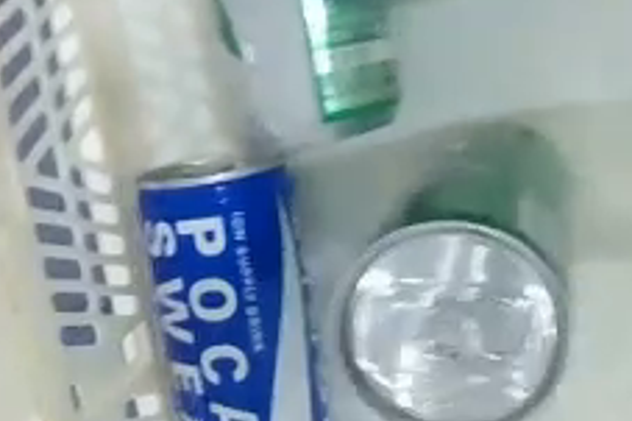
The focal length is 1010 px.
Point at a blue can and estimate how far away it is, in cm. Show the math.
Pixel: (232, 305)
Edges: (171, 366), (312, 344)
Size in the image = √((312 − 171)² + (366 − 344)²) = 143 px
Real size ≈ 4.7 cm
Distance = focal length × real size ÷ size in the image = 1010 × 4.7 ÷ 143 = 33.2 cm
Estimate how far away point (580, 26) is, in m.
0.312
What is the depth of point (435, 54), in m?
0.324
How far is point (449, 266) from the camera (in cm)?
21.0
